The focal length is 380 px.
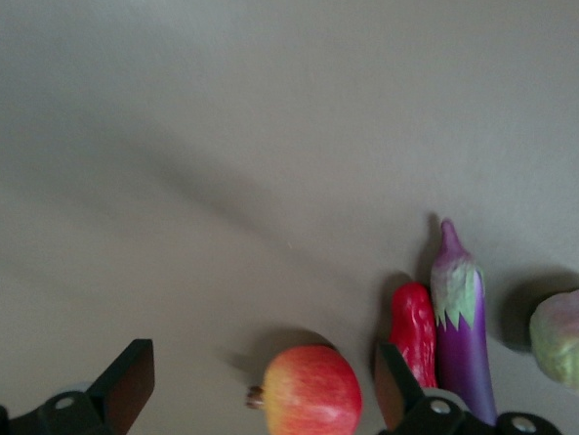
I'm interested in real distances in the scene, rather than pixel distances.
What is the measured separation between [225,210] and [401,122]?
0.15 m

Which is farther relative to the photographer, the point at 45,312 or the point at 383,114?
the point at 45,312

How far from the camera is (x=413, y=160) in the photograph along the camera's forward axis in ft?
0.91

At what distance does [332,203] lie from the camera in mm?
289

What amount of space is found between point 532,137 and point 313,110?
15.8cm

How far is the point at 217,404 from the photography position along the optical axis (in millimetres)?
339

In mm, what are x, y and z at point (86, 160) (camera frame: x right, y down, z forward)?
(-157, -44, 292)

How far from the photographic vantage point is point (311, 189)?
0.29 m

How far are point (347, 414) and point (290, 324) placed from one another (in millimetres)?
82

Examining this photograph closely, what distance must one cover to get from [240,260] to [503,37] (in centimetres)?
24.6

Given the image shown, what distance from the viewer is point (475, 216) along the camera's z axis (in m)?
0.29

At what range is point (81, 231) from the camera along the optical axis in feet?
1.00

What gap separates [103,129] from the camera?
11.23 inches

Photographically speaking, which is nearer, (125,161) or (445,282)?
(445,282)

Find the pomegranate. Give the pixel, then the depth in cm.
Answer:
[310,398], 26.2 cm

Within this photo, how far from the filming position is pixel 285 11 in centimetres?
26.0

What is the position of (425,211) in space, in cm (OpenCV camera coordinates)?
(10.3, -0.4, 28.7)

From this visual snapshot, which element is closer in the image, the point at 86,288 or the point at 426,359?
the point at 426,359
